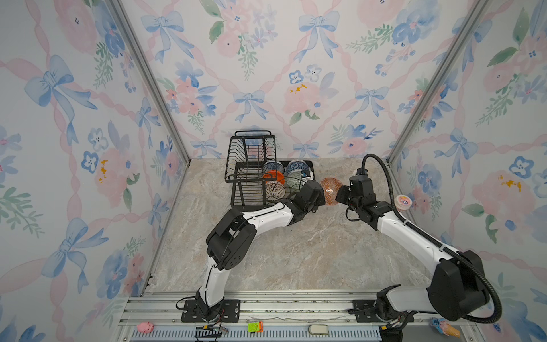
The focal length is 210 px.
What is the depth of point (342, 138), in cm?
115.1
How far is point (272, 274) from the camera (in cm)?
83.9
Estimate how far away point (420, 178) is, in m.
1.01
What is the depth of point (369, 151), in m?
1.21
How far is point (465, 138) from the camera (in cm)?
77.2
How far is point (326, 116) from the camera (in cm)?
105.0
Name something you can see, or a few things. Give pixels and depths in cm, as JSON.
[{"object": "blue floral bowl", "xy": [271, 165], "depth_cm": 112.0}, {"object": "blue triangle pattern bowl", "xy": [297, 164], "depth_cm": 112.6}, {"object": "orange plastic bowl", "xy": [271, 175], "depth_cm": 80.8}]
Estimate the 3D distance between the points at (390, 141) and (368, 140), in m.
0.12
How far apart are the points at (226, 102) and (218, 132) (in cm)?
18.1
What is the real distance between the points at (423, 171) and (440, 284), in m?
0.71
